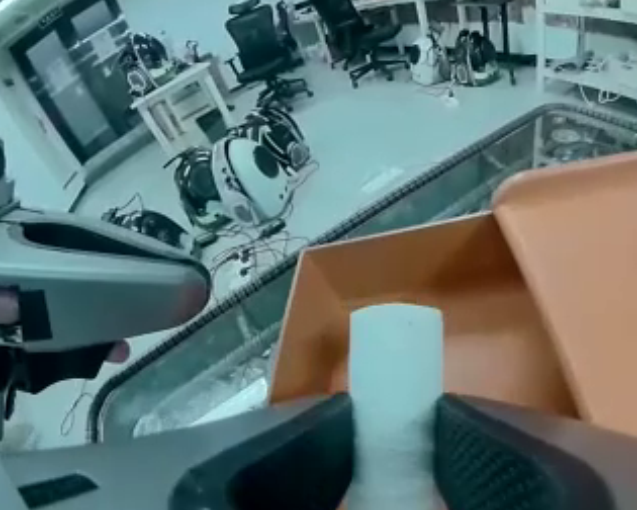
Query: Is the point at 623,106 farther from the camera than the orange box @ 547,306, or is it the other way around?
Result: the point at 623,106
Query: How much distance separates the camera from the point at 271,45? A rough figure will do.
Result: 2.88m
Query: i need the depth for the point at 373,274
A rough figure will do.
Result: 0.19m
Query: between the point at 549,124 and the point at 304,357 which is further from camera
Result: the point at 549,124
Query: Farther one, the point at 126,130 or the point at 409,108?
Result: the point at 126,130
